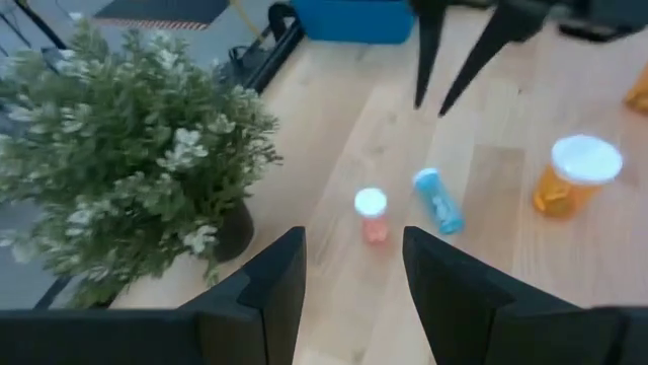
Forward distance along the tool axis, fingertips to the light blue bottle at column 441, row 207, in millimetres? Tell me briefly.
Roughly 179 mm.

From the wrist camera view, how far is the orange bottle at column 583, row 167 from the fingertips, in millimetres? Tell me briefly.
About 228 mm.

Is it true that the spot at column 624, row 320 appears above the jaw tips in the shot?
No.

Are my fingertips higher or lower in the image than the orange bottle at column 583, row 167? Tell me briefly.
In the image, the fingertips appear lower than the orange bottle at column 583, row 167.

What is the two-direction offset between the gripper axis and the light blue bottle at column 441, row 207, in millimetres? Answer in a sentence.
The gripper should go 95 mm to the right and 66 mm down.

